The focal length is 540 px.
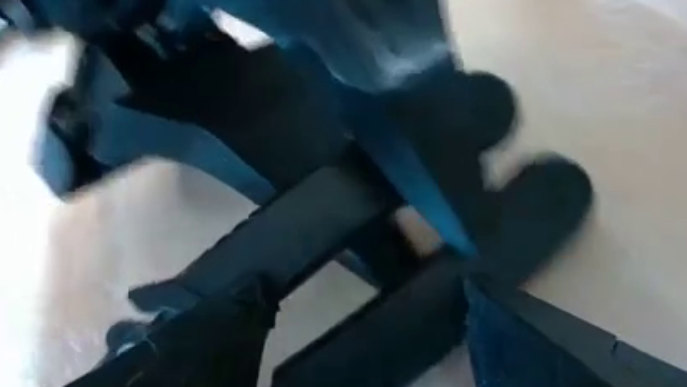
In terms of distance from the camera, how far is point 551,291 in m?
0.108

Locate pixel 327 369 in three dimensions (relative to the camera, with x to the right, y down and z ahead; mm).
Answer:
(-3, 35, 105)

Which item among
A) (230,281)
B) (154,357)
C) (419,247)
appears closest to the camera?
(154,357)

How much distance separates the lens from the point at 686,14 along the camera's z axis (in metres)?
0.141

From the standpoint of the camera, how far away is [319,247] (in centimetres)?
10.9

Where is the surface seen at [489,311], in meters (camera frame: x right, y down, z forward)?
(0.024, 0.020, 0.092)

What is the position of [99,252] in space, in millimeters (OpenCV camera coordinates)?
(-81, 20, 174)

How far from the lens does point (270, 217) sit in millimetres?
111

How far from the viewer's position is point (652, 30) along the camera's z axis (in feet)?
0.465

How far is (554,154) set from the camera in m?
0.130

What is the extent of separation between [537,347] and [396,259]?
0.152 ft

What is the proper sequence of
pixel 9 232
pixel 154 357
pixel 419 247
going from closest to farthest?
1. pixel 154 357
2. pixel 419 247
3. pixel 9 232

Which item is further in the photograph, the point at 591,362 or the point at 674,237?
the point at 674,237

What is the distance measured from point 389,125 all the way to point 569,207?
4.3 centimetres

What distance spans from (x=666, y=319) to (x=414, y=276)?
0.149ft

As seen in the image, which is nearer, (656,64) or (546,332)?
(546,332)

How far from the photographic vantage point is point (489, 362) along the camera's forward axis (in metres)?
0.093

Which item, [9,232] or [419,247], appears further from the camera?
[9,232]

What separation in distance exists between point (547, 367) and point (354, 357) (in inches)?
1.63

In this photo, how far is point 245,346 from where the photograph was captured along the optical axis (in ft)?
0.286

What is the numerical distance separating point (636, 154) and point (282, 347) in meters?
0.090

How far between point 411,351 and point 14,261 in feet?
0.518

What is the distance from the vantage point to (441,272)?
11.1 centimetres
